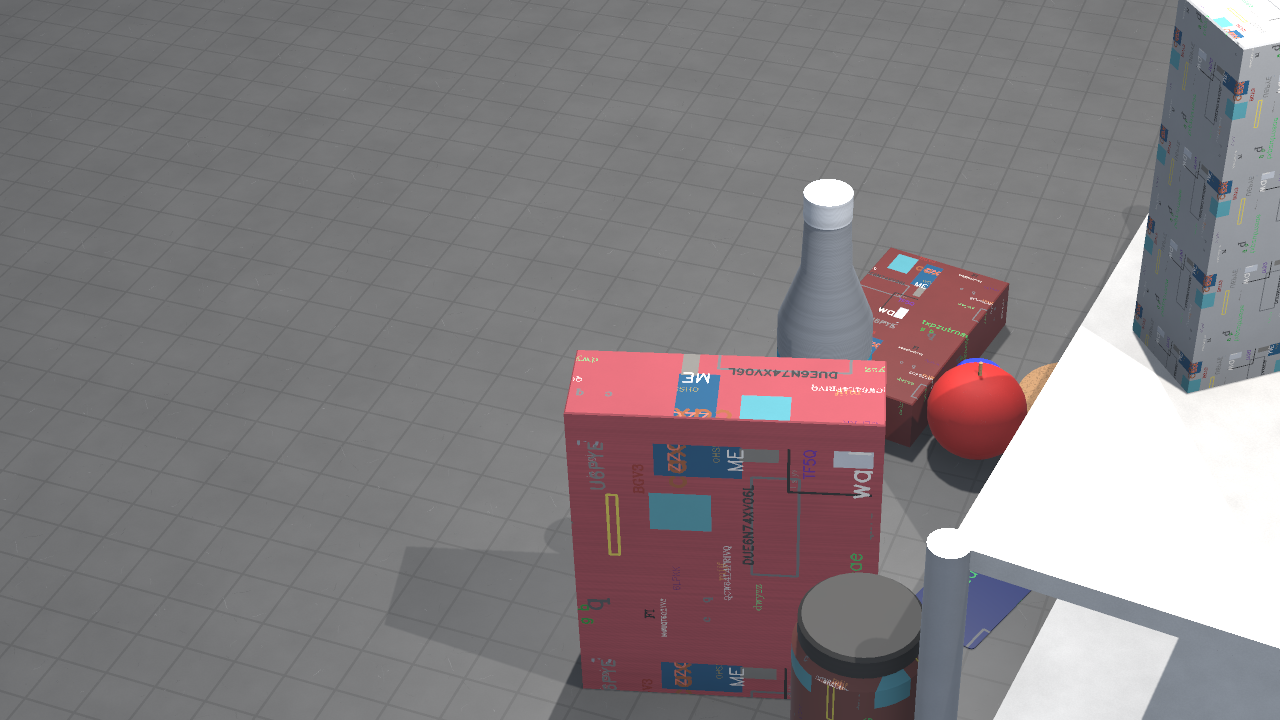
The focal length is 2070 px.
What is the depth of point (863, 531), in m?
1.143
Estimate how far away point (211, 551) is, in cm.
135.1
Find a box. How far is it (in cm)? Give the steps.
Location: (715, 510)
Opposite edges: (571, 520), (879, 531)
Span in pixels = √((879 - 571)² + (531 - 520)²) = 308 px
True span ≈ 17.1 cm
Depth = focal length · true span / span in pixels = 2070 · 17.1 / 308 = 114.9 cm
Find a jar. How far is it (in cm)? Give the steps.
Location: (855, 650)
Opposite edges: (791, 645), (918, 648)
Span in pixels = √((918 - 791)² + (648 - 645)²) = 127 px
True span ≈ 6.7 cm
Depth = focal length · true span / span in pixels = 2070 · 6.7 / 127 = 109.2 cm
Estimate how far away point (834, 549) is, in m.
1.153
